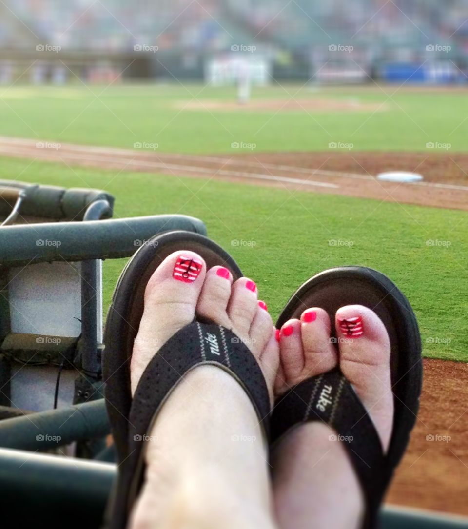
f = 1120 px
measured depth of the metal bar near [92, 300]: 1.62 m
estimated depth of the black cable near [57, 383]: 1.70 m
